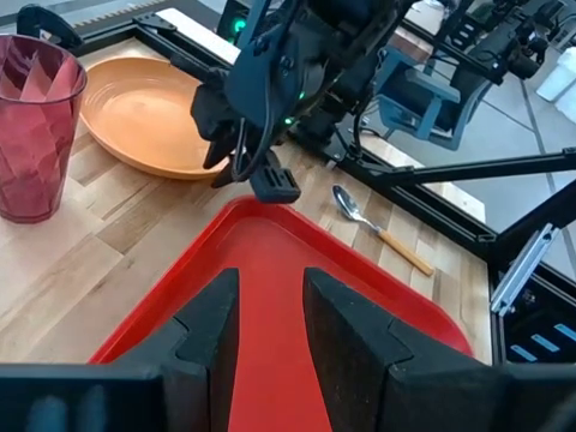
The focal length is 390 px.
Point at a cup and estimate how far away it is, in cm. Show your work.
Location: (23, 78)
Edges: (9, 35), (58, 207)
Apparent size = sqrt((58 - 9)**2 + (207 - 35)**2) = 179 px
Physical size ~ 16.2 cm
Depth = focal length * physical size / apparent size = 390 * 16.2 / 179 = 35.3 cm
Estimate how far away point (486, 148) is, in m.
3.306
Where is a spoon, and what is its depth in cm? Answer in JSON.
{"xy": [348, 205], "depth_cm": 59.9}
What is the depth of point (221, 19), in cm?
198.2
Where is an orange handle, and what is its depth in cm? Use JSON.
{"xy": [385, 235], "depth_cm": 59.1}
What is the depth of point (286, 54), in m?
0.295
